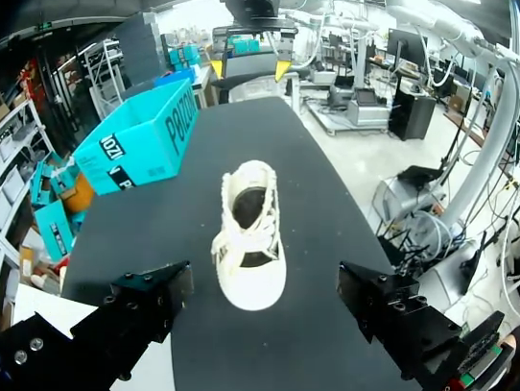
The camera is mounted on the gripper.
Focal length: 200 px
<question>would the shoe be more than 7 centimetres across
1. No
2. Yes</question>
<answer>2</answer>
